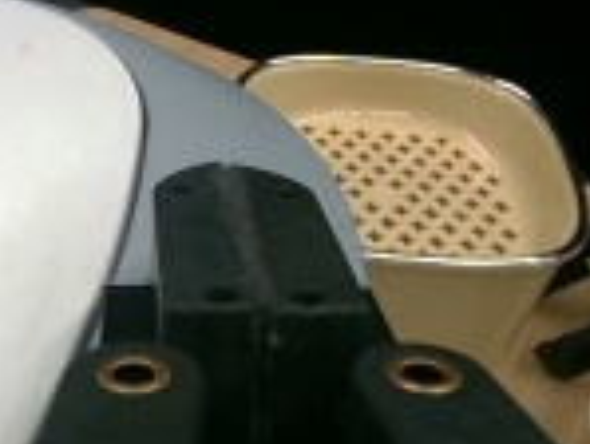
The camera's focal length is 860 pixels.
In this image, the depth of the spot at pixel (164,426) is roughly 7 cm.
The spot at pixel (176,402) lies at roughly 7 cm from the camera.
From the spot at pixel (65,89) to the spot at pixel (512,132) it is 29 cm.
In camera coordinates, the spot at pixel (386,148) has a depth of 41 cm.
The spot at pixel (65,89) appears at a camera distance of 15 cm.
The spot at pixel (65,334) appears at a camera distance of 10 cm.
The distance between the camera and the spot at pixel (584,267) comes out to 50 cm.
